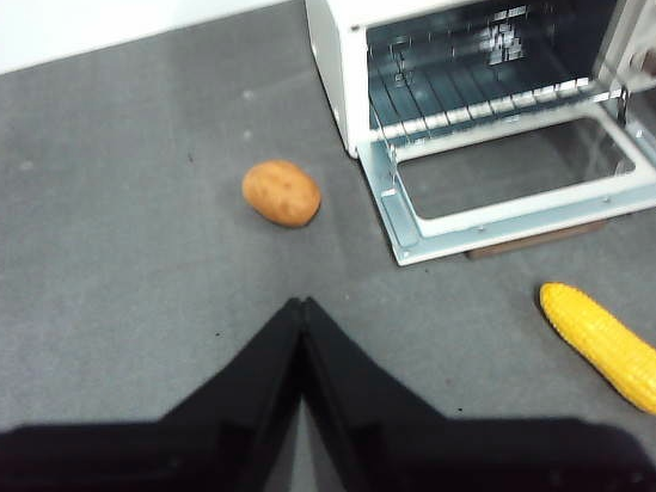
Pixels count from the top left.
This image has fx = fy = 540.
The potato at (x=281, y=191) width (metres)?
About 0.087 m.
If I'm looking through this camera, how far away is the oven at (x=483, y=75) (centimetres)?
About 64.9 cm.
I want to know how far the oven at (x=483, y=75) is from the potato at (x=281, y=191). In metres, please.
About 0.290 m.
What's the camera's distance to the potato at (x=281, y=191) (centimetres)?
About 56.1 cm.
